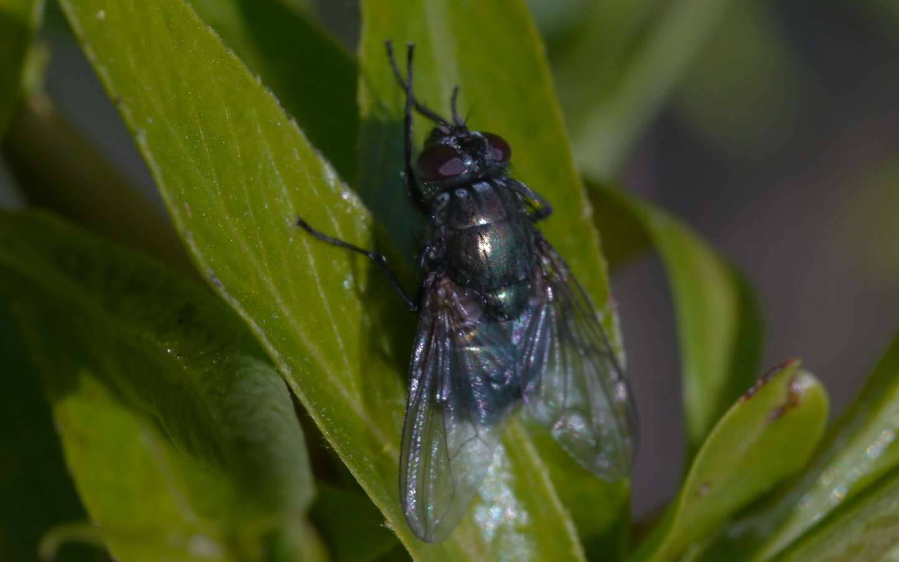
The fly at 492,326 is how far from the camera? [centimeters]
4.0 cm

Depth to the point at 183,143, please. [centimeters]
2.9 cm

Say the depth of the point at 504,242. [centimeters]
3.9 cm

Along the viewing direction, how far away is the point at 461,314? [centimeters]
3.9 cm

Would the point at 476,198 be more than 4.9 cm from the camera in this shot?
no

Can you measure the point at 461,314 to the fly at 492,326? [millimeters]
1 mm

